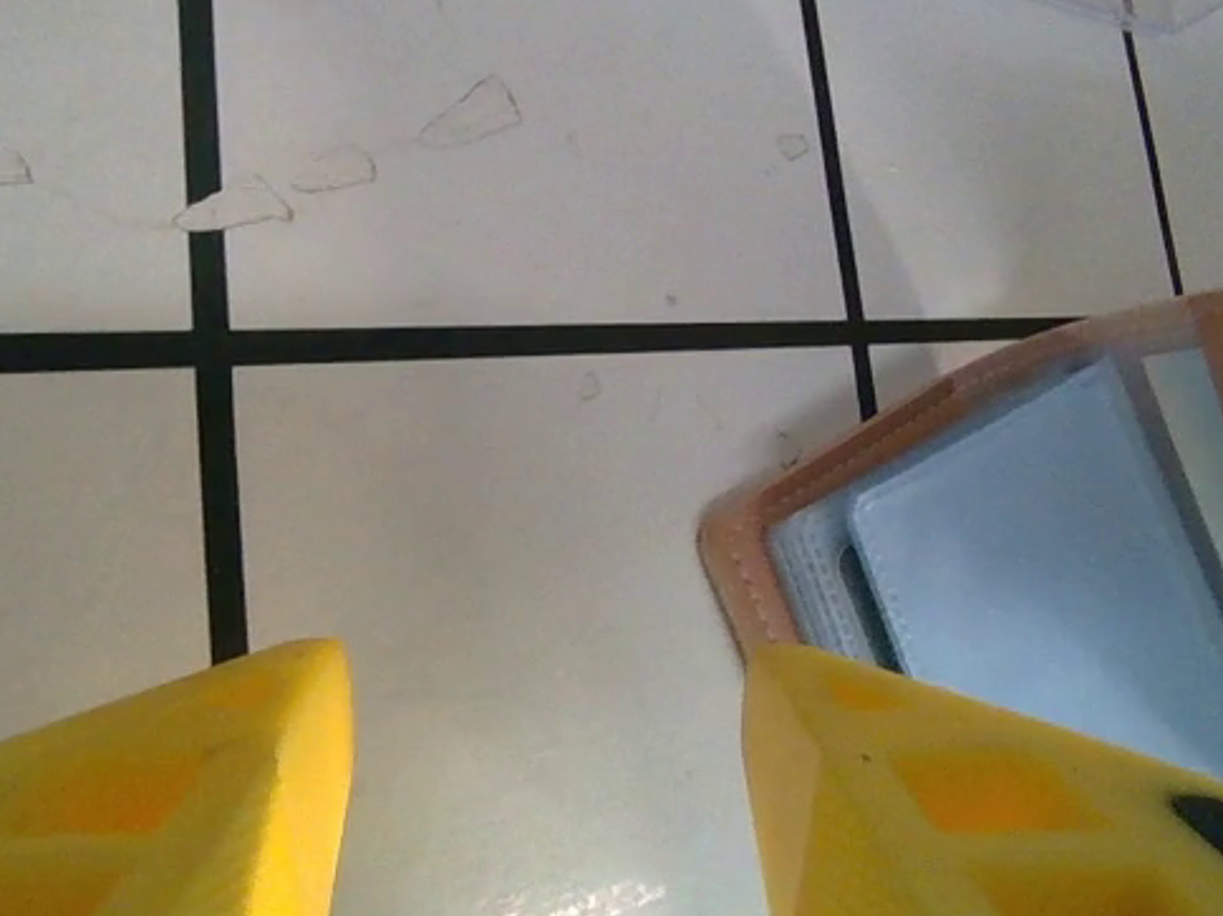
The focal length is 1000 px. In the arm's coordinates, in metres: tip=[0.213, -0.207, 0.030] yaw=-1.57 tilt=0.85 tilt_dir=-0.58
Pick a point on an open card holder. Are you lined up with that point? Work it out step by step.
Open card holder: at (1065, 551)
Where the gripper would land, going straight down: (436, 668)
Gap right in the image ≈ 0.069 m
Gap up in the image ≈ 0.013 m
Image right, in the arm's axes = (cos(yaw), sin(yaw)) = (cos(-1.57), sin(-1.57)) = (0.001, -1.000)
Image up, in the arm's axes = (-sin(yaw), cos(yaw)) = (1.000, 0.001)
Move = gap right × image right + gap up × image up = 0.069 × (0.001, -1.000) + 0.013 × (1.000, 0.001) = (0.013, -0.069) m
Target = tip + move = (0.213, -0.207) + (0.013, -0.069) = (0.226, -0.276) m
Length of the move = √(0.013² + (-0.069)²) = 0.070 m
Lined up (within 0.02 m)? 0.070 ≥ 0.02, so no
